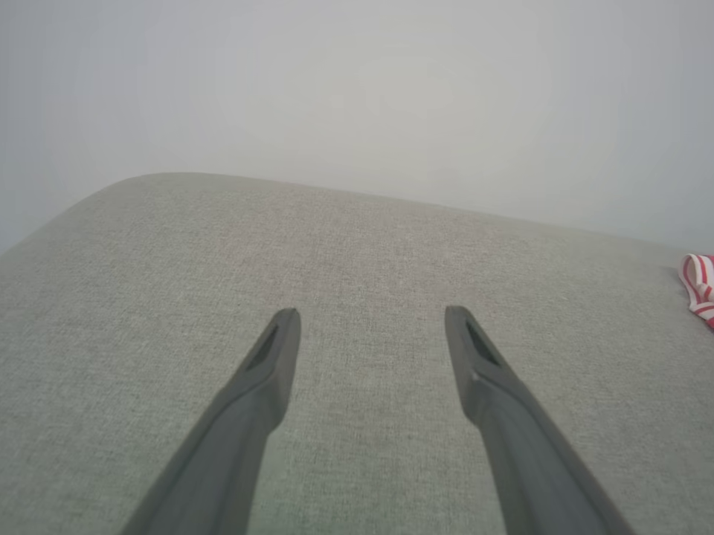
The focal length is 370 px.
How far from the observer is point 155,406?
7.59 inches

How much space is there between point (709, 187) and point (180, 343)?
79.4 centimetres

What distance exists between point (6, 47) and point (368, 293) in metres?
0.654

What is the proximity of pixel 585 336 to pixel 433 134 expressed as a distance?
15.51 inches

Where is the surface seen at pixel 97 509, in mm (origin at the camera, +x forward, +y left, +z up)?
(157, 110, -103)

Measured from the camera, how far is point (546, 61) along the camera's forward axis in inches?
18.88

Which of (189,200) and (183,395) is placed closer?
(183,395)

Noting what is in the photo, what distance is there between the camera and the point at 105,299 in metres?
0.252

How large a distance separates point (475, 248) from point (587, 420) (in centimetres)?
17.0

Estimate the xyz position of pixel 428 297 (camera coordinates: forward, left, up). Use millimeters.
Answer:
(268, -52, -23)

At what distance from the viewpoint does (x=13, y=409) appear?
18.7 centimetres

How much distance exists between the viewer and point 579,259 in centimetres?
33.5

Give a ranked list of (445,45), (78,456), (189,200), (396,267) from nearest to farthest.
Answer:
(78,456)
(396,267)
(189,200)
(445,45)

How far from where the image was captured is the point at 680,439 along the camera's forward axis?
0.635ft

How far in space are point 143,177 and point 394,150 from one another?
0.344 m

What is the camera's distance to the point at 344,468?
175 mm

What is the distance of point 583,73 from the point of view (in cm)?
48.5

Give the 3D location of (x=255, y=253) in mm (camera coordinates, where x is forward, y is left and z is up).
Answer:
(299, 81, 11)

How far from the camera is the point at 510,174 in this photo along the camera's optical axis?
0.577 metres

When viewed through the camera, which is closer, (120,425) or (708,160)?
(120,425)

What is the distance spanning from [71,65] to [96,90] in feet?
0.138

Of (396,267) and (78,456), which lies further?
(396,267)

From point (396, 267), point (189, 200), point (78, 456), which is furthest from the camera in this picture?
point (189, 200)
